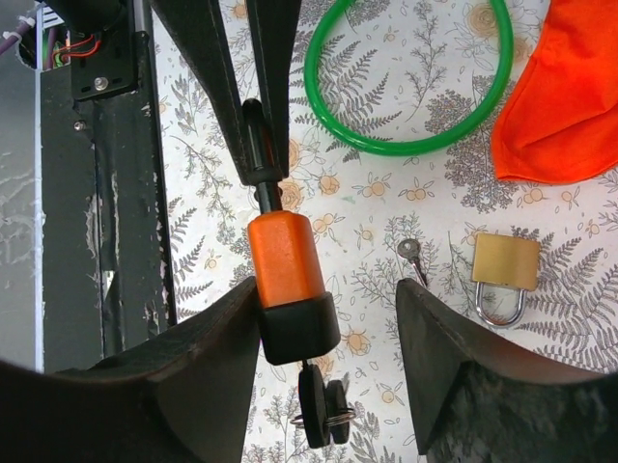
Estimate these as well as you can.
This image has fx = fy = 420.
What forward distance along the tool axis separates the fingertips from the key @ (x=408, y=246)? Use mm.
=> 137
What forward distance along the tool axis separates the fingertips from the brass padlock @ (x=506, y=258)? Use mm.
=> 112
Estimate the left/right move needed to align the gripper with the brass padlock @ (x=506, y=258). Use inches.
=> right by 5.3
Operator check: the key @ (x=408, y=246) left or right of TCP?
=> right
